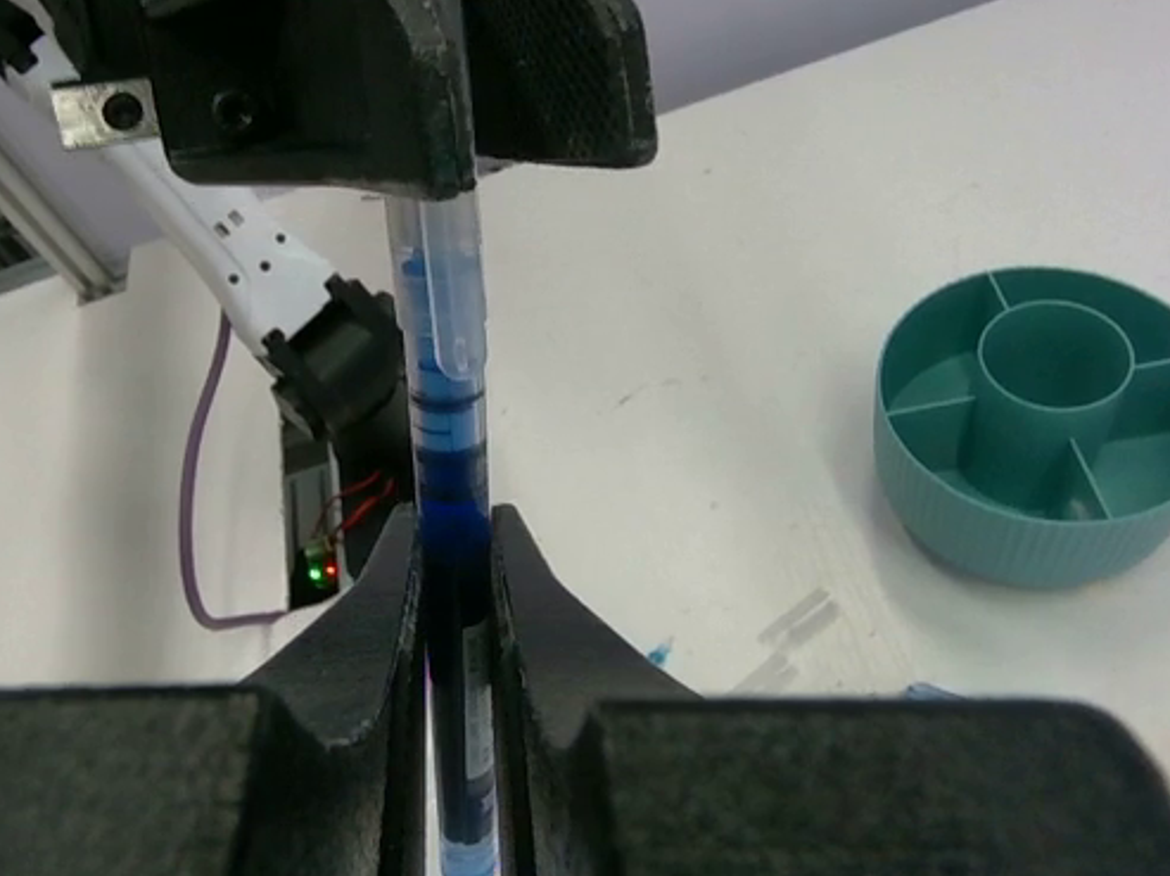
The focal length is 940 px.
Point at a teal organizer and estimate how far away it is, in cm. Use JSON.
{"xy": [1043, 433], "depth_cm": 41.7}
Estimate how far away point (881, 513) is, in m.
0.52
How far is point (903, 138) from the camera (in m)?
0.68
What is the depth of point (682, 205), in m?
0.70
